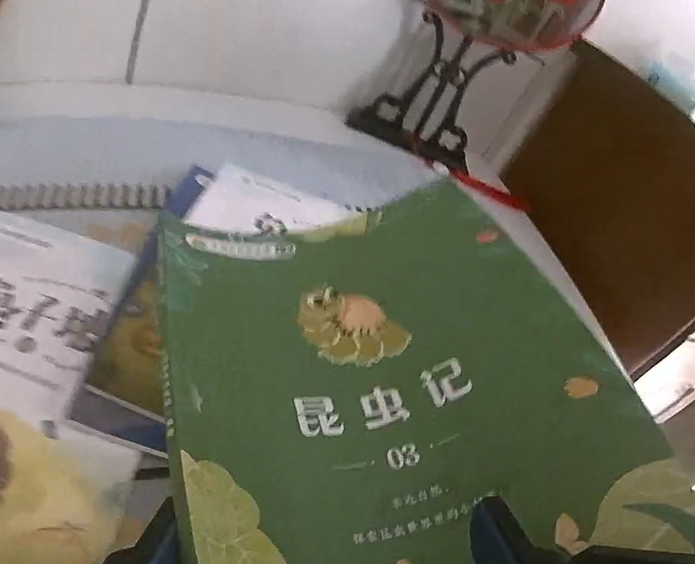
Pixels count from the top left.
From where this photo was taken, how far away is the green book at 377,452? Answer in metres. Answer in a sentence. That's 0.141 m.
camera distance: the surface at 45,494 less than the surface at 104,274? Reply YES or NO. YES
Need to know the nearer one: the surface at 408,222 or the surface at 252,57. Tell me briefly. Should be the surface at 408,222.
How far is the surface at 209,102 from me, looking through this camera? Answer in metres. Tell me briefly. Close to 0.459 m.
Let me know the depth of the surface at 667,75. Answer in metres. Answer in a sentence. It's roughly 0.537 m from the lens.
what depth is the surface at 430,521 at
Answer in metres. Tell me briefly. Close to 0.123 m.
